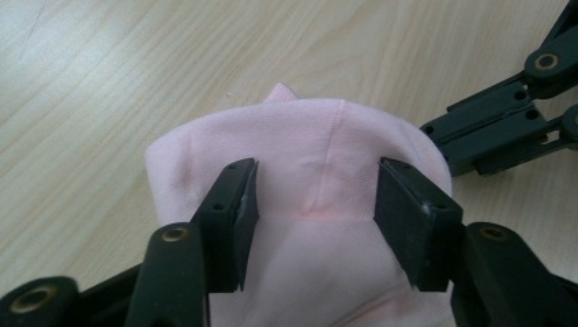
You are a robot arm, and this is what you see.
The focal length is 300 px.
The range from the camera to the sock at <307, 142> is 91 mm.
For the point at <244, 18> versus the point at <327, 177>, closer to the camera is the point at <327, 177>.
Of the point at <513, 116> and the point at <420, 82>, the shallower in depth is the point at <513, 116>.
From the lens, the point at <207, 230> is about 68 mm away.
